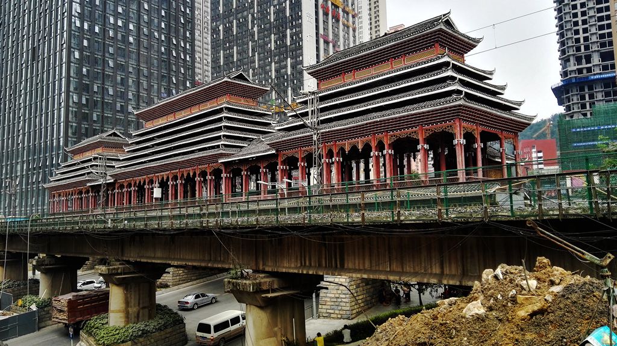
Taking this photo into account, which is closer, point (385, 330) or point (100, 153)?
point (385, 330)

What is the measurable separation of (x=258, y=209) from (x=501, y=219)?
10.8 meters

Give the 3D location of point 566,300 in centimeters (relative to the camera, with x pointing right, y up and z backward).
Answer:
(571, -283, -967)

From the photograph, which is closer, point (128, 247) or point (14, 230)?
point (128, 247)

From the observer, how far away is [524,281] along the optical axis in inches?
423

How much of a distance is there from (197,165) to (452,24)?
106ft

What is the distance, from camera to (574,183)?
511 inches

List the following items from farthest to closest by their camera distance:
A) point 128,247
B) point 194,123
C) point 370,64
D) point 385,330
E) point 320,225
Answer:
point 194,123
point 370,64
point 128,247
point 320,225
point 385,330

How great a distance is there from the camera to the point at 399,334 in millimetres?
11477

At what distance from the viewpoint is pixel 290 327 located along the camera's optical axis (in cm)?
2177

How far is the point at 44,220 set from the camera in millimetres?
38375

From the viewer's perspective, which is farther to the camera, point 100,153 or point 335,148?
point 100,153

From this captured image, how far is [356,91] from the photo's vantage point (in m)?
37.9

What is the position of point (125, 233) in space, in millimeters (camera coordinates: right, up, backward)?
(-12168, -4036, -28922)

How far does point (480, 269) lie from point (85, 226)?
27881 millimetres

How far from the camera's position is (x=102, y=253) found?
3231cm

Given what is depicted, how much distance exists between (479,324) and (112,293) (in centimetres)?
2711

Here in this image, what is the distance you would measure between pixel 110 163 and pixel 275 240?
6199 centimetres

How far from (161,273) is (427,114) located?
2180 centimetres

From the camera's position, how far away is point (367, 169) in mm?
46250

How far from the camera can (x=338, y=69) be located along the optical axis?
39281mm

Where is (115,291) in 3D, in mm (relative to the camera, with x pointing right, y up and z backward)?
(-13368, -8217, -30188)

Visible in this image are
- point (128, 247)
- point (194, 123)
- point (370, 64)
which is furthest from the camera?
point (194, 123)
